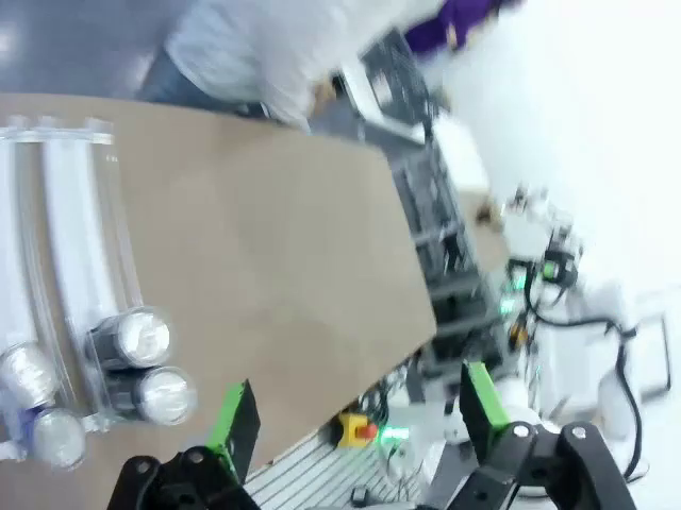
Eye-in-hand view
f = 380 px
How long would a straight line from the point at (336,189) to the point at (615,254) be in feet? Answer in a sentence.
The Euclidean distance from the point at (336,189) to the point at (615,254) measures 12.4 ft.
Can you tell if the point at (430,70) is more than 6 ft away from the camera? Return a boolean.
true
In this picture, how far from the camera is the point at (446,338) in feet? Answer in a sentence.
The camera sees the point at (446,338) at a depth of 10.0 ft.
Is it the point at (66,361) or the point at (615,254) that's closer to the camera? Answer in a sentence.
Of the point at (66,361) and the point at (615,254), the lower depth value goes to the point at (66,361).
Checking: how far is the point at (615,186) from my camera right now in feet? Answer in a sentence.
In this image, the depth of the point at (615,186) is roughly 10.7 ft.
